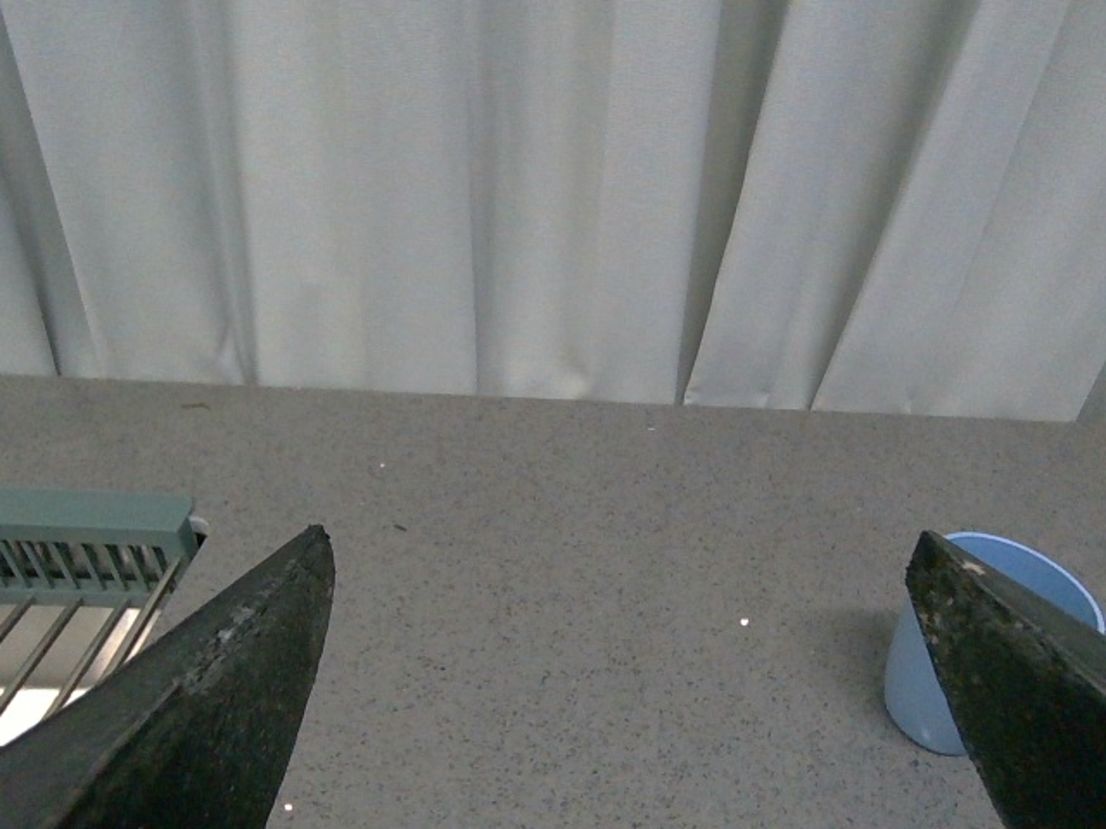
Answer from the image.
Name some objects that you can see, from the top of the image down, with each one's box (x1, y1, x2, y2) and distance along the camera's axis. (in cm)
white curtain: [0, 0, 1106, 420], 56.6 cm
green dish rack: [0, 489, 204, 717], 47.7 cm

